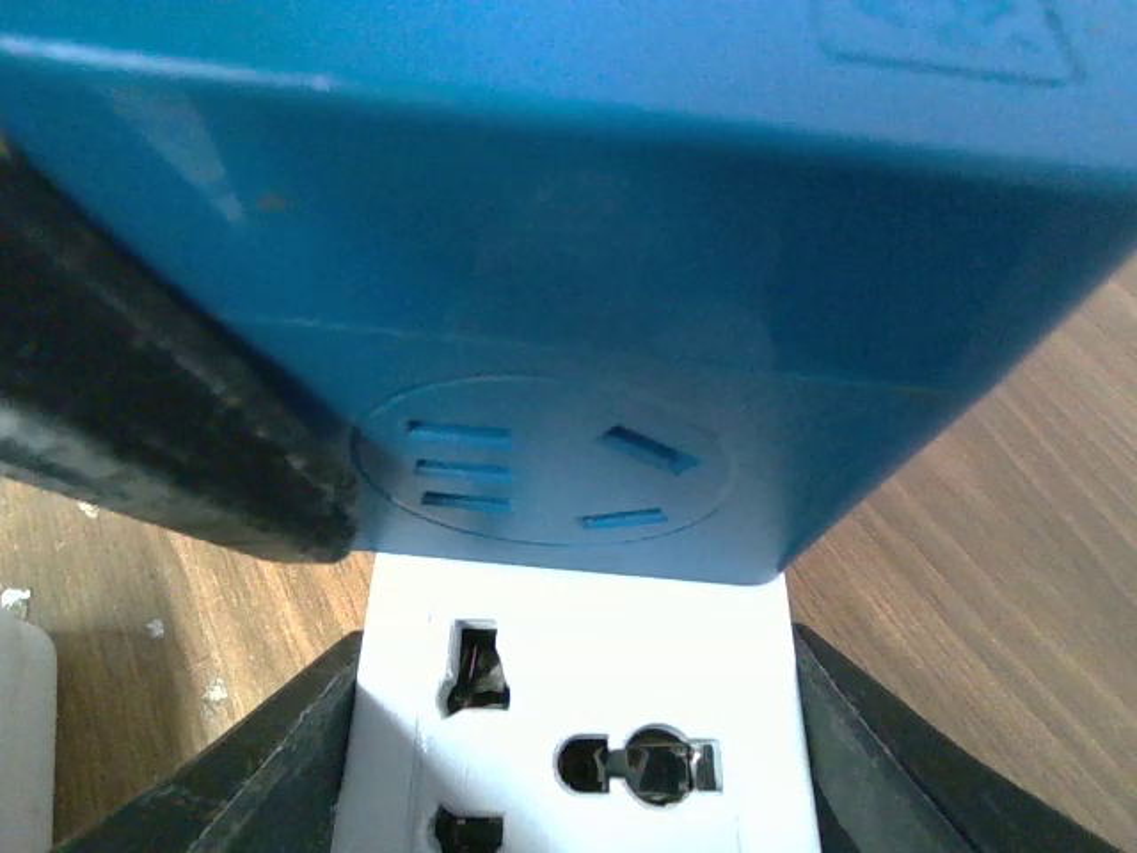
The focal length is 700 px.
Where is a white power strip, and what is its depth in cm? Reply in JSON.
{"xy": [610, 658], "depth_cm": 7.7}
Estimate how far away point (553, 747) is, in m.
0.073
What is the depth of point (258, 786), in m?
0.059
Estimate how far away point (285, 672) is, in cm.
10.5
